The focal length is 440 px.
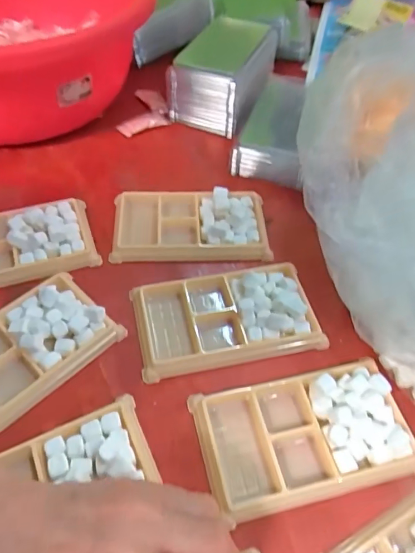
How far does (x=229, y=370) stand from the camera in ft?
1.033

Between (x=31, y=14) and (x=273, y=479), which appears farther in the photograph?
(x=31, y=14)

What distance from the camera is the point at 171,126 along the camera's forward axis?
466 mm

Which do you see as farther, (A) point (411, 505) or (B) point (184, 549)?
(A) point (411, 505)

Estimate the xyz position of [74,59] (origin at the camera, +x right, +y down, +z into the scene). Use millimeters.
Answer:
(-109, -178, 355)

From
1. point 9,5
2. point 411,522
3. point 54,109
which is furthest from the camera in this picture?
point 9,5

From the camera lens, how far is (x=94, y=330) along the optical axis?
31.7cm

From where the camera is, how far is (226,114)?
44.1 centimetres

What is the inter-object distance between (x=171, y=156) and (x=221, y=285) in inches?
6.90

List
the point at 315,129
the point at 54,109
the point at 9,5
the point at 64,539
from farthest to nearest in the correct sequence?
1. the point at 9,5
2. the point at 54,109
3. the point at 315,129
4. the point at 64,539

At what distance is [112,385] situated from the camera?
30.4 cm

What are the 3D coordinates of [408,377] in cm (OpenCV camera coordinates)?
(14.0, 7.1, 30.7)

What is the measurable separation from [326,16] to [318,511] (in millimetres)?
602

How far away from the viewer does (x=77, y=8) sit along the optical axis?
0.544 metres

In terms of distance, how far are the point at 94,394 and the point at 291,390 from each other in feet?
0.439

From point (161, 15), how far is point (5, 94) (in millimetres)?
223

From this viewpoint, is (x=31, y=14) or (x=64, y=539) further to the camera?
(x=31, y=14)

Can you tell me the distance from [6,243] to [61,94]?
14.4 cm

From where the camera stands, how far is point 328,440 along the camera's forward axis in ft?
0.907

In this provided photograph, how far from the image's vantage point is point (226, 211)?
15.13 inches

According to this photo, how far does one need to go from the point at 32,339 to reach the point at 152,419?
9.7cm

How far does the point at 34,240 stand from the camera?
35.9 centimetres

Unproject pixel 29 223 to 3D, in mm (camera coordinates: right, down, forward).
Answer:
(-151, -45, 370)
